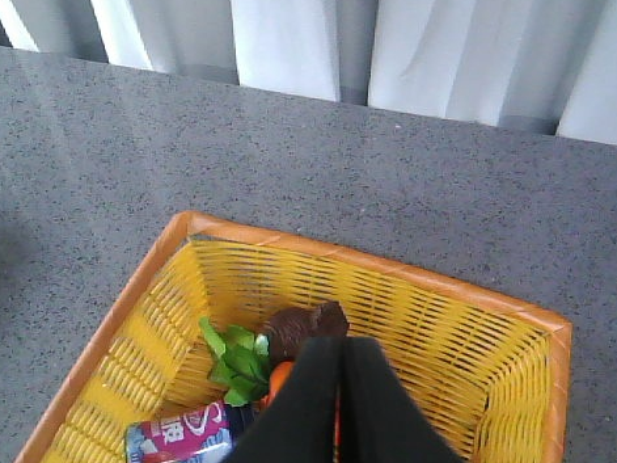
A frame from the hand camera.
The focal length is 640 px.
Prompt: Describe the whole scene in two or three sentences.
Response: A yellow woven-looking basket with an orange-brown rim sits on a speckled dark grey surface, with white hanging fabric behind it. Inside the basket are a dark brown lumpy object, something with green leaves, a rounded orange-red item and a printed item in purple, pink and blue. A dark, blurry shape, probably part of the gripper, covers part of the basket at the bottom of the view.

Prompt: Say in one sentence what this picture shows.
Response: The picture shows a yellow basket holding a few colorful items on a speckled grey surface, partly hidden by a dark blurry shape in front of the camera.

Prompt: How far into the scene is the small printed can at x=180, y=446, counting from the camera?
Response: The distance between the lens and the small printed can at x=180, y=446 is 389 mm.

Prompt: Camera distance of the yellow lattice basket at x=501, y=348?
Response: The yellow lattice basket at x=501, y=348 sits 438 mm from the camera.

